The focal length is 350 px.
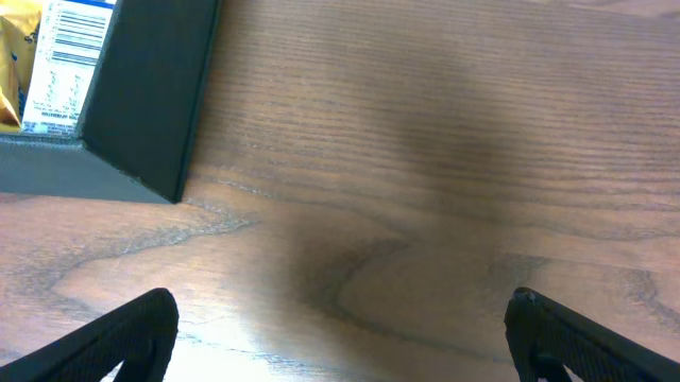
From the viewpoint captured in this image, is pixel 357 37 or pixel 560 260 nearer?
pixel 560 260

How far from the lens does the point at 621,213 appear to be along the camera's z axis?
0.20m

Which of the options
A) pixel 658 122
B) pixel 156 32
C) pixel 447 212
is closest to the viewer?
pixel 156 32

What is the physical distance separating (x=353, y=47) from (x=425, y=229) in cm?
12.3

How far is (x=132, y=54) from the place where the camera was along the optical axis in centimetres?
13.0

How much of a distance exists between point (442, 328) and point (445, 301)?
13mm

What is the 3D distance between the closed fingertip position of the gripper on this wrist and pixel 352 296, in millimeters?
82

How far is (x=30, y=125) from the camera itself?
13.8 centimetres

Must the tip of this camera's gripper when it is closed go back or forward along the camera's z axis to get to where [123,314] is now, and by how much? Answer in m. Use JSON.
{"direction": "back", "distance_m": 0.020}

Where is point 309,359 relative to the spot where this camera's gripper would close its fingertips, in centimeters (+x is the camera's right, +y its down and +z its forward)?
(-1.3, 4.7, 7.0)

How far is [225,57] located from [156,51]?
0.217 ft

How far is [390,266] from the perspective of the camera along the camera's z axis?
180 mm

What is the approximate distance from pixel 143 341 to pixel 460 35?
0.24m

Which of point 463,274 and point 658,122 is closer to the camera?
point 463,274

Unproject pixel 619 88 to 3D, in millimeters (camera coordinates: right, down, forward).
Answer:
(184, -66, 222)

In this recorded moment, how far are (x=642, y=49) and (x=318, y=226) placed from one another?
0.823ft

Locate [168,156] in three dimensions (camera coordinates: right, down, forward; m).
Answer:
(-0.082, -0.016, 0.167)

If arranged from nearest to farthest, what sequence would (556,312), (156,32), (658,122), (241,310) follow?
(556,312) < (156,32) < (241,310) < (658,122)

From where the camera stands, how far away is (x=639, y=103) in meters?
0.22

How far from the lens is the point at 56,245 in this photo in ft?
0.56

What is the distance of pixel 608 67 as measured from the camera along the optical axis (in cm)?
22.7

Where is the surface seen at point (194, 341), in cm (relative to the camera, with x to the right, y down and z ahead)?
(-6.8, 7.3, 16.4)

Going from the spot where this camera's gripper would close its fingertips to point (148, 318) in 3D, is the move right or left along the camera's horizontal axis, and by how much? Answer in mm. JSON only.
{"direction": "left", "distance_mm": 45}

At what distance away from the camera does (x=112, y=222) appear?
0.582ft

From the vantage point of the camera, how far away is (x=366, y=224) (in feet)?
0.61

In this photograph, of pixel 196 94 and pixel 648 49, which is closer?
pixel 196 94

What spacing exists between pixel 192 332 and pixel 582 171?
0.23 m
